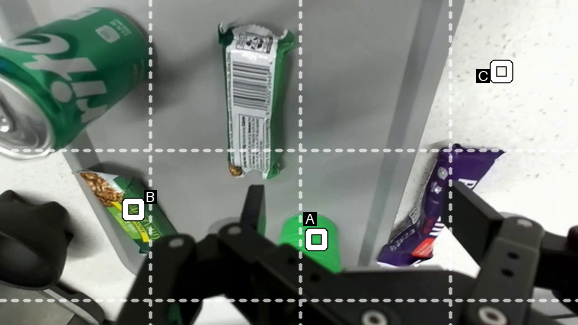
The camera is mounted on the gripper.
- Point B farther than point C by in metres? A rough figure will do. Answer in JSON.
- {"estimate_m": 0.10}
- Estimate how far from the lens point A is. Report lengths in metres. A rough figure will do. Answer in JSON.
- {"estimate_m": 0.30}
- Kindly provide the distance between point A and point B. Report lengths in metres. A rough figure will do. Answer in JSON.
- {"estimate_m": 0.18}
